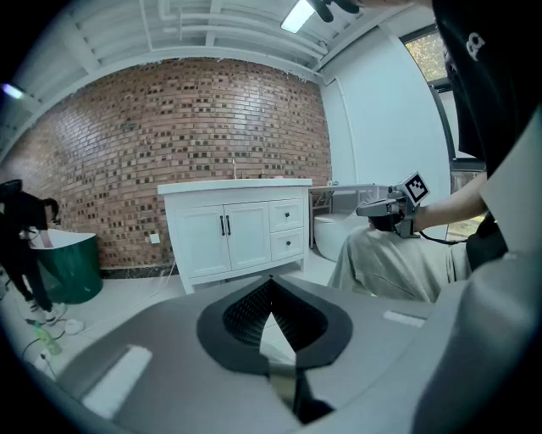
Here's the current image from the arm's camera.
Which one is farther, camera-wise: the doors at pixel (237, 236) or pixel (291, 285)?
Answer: The doors at pixel (237, 236)
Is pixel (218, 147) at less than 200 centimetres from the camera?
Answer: Yes
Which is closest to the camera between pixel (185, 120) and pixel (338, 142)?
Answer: Pixel (185, 120)
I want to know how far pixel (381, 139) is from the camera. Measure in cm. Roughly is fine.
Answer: 104 centimetres
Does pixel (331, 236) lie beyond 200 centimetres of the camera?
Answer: No
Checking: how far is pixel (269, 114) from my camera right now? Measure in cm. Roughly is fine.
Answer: 127 centimetres
